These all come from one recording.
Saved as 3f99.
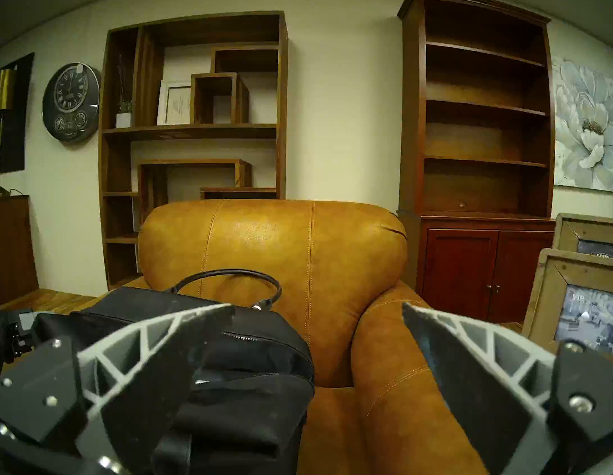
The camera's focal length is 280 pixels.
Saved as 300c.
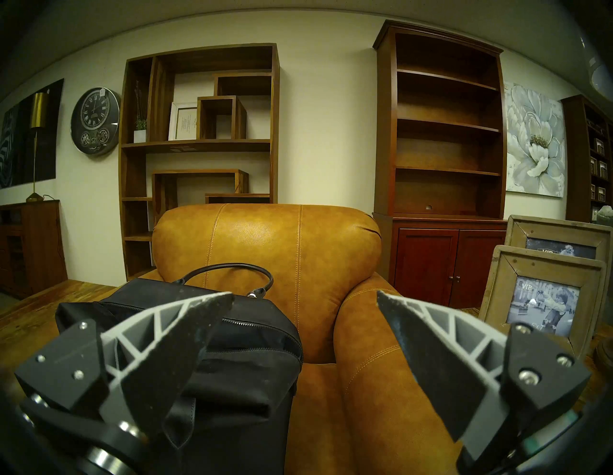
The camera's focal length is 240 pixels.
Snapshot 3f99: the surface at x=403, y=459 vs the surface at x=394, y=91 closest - the surface at x=403, y=459
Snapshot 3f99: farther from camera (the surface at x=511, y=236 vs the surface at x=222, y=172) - the surface at x=222, y=172
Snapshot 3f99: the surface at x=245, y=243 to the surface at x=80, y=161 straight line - 1.93 meters
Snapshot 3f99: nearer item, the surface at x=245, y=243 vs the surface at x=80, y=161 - the surface at x=245, y=243
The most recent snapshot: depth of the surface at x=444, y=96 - 1.66 meters
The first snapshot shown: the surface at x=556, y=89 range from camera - 1.60 meters
